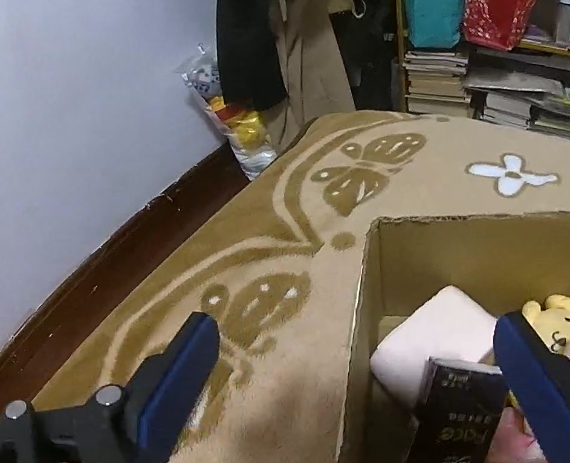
Question: Compute the norm of the vector from the surface at (407, 404) to the surface at (90, 66). Report lengths in m.
Answer: 1.052 m.

Question: Compute the norm of the vector from the surface at (318, 446) to the surface at (451, 357). Report lengths in m.
Answer: 0.108 m.

Question: Compute the norm of the vector from the surface at (257, 400) to the surface at (110, 210). Report lengths in m.
Answer: 0.974 m.

